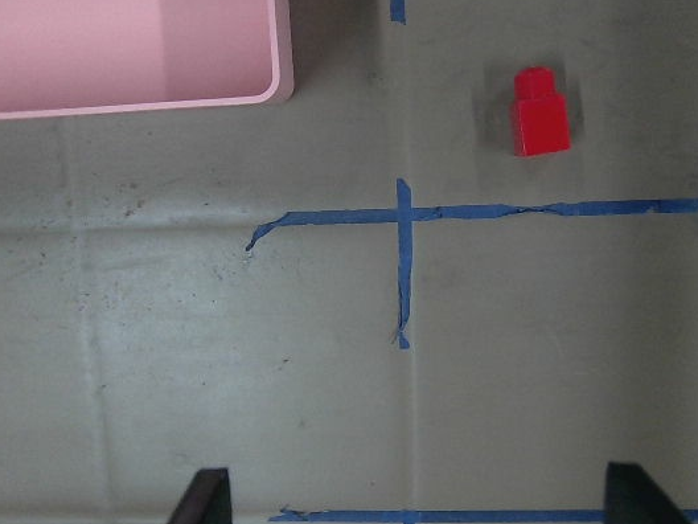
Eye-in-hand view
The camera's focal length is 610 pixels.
Query: Who's farther from the camera here, the surface at column 155, row 491 or the surface at column 103, row 12?
Result: Comparing the surface at column 103, row 12 and the surface at column 155, row 491, the more distant object is the surface at column 155, row 491.
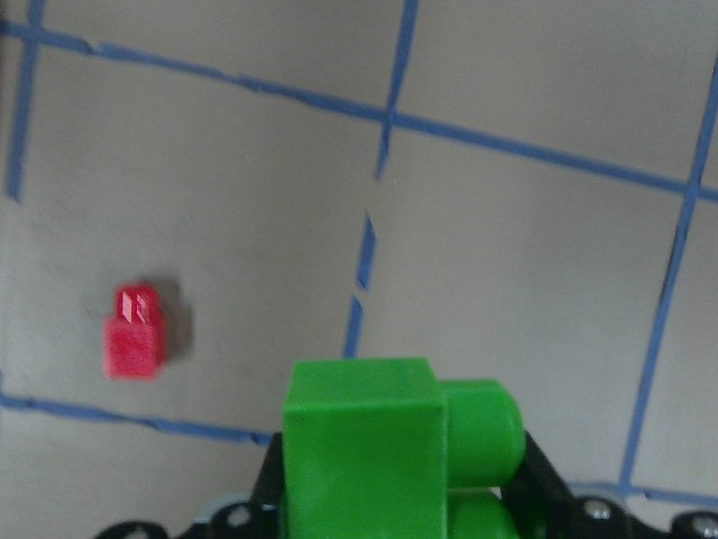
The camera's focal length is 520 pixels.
Query: Who's farther from the camera here, the surface at column 679, row 165 or the surface at column 367, row 471?
Result: Comparing the surface at column 367, row 471 and the surface at column 679, row 165, the more distant object is the surface at column 679, row 165.
